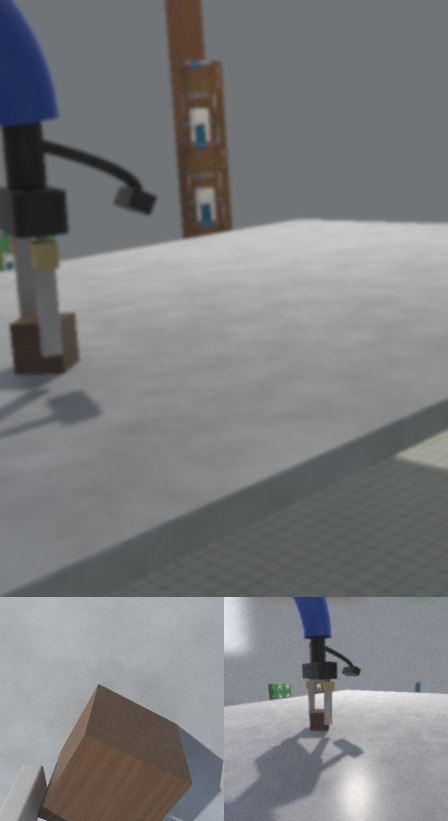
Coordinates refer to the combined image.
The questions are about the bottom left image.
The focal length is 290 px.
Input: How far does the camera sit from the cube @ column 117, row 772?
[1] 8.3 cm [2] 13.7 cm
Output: 2
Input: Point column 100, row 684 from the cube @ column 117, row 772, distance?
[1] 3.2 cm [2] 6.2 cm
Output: 2
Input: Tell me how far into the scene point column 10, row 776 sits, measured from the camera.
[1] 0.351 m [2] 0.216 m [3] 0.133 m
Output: 2
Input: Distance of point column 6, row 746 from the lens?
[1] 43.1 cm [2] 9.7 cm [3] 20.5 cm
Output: 3
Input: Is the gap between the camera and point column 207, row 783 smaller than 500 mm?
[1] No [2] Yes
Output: 2
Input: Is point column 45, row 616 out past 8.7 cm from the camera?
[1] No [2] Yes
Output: 2
